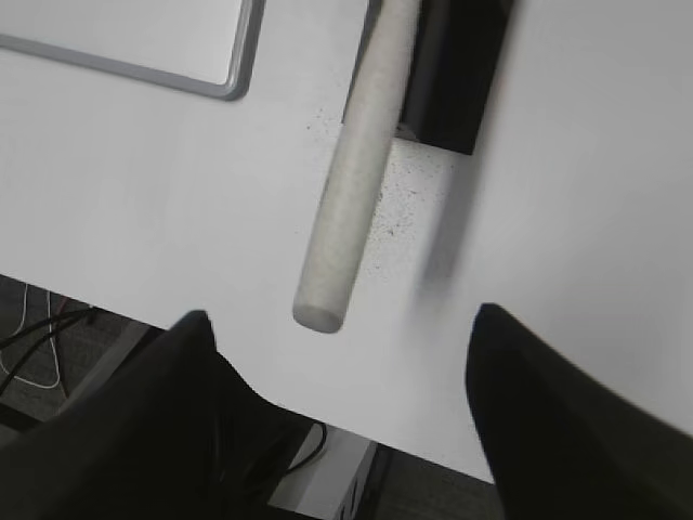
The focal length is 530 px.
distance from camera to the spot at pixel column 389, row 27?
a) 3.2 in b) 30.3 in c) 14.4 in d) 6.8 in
d) 6.8 in
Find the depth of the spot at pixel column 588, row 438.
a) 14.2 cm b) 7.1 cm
b) 7.1 cm
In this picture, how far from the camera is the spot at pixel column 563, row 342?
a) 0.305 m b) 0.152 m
a) 0.305 m
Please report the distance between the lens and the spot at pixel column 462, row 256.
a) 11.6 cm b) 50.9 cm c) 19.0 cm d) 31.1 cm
d) 31.1 cm
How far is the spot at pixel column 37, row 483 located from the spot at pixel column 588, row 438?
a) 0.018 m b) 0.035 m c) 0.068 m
c) 0.068 m
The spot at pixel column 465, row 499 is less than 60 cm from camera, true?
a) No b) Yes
a) No
